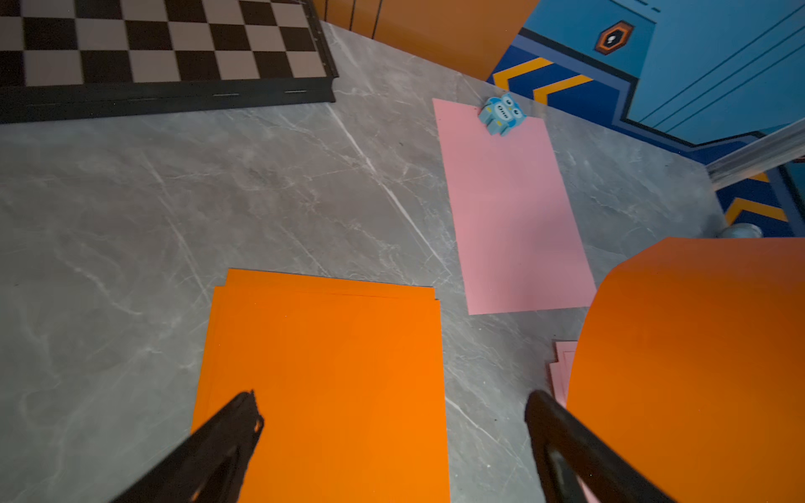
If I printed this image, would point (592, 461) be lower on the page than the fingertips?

Yes.

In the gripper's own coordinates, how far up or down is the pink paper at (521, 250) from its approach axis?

The up/down move of the end effector in its own frame that lines it up with the pink paper at (521, 250) is 8.5 centimetres down.

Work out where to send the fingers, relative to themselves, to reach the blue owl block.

You'd move 16.2 centimetres right, 6.4 centimetres up and 40.0 centimetres forward.

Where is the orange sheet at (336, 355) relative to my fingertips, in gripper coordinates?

The hand-frame displacement from the fingertips to the orange sheet at (336, 355) is 5.4 centimetres left, 11.8 centimetres down and 13.3 centimetres forward.

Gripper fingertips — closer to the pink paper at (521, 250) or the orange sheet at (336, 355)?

Closer one's the orange sheet.

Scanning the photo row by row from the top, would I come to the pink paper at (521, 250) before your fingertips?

Yes.

